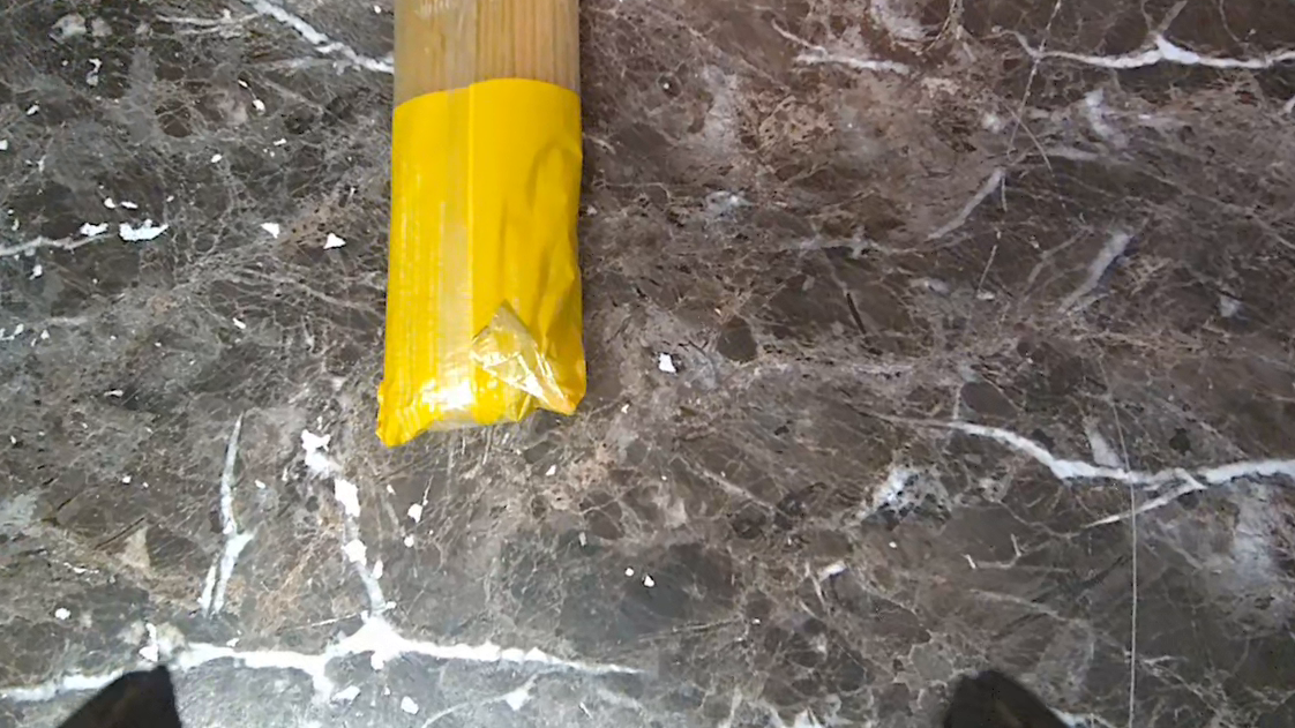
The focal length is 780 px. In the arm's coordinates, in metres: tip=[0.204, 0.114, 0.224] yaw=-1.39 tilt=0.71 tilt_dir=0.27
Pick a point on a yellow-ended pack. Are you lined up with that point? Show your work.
Yellow-ended pack: pixel (485, 156)
Going straight down, the gripper lands at: (594, 548)
Error right in the picture: about -0.039 m
Error up in the picture: about 0.138 m
Picture right, in the arm's axes = (cos(yaw), sin(yaw)) = (cos(-1.39), sin(-1.39)) = (0.180, -0.984)
Picture up, in the arm's axes = (-sin(yaw), cos(yaw)) = (0.984, 0.180)
Move = error right * picture right + error up * picture up = -0.039 * (0.180, -0.984) + 0.138 * (0.984, 0.180) = (0.129, 0.063) m
New position = tip + move = (0.204, 0.114) + (0.129, 0.063) = (0.333, 0.177) m
Distance to move = sqrt(0.129^2 + 0.063^2) = 0.144 m
Lined up (within 0.02 m)? 0.144 >= 0.02, so no
